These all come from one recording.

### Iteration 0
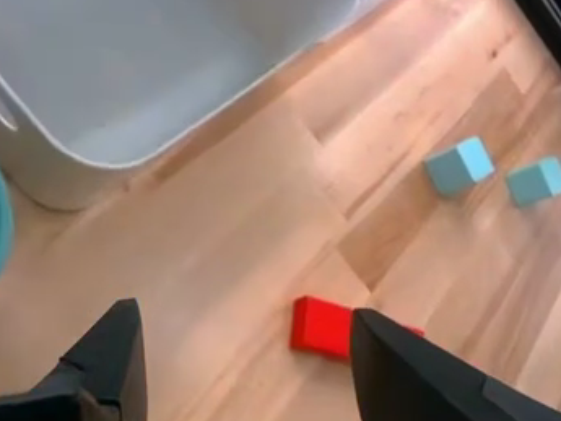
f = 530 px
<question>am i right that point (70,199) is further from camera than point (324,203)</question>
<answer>Nope.</answer>

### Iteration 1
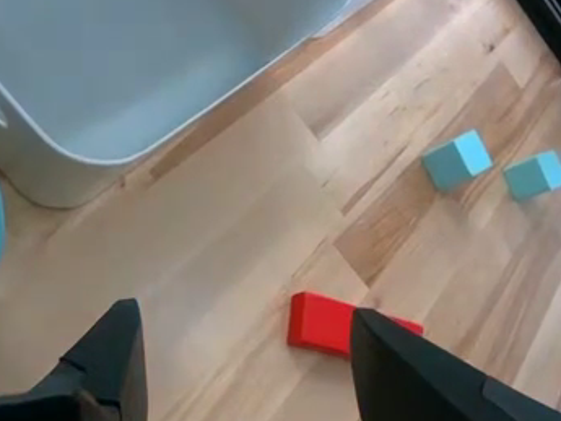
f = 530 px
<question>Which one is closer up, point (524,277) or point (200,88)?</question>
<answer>Point (200,88).</answer>
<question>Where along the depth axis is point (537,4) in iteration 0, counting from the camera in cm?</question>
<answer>54.0 centimetres.</answer>
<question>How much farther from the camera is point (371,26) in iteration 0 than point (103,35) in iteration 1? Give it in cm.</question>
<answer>13.2 centimetres.</answer>
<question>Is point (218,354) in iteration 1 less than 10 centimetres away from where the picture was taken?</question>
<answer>Nope.</answer>
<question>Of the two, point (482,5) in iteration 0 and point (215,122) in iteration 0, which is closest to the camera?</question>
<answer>Point (215,122) in iteration 0.</answer>
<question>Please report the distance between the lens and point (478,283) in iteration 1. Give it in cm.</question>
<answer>39.2 centimetres.</answer>
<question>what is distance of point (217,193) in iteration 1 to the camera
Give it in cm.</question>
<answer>29.4 centimetres.</answer>
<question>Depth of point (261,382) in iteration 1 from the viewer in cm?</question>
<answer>27.2 centimetres.</answer>
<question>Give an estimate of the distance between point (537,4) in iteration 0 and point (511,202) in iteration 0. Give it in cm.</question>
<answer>22.4 centimetres.</answer>
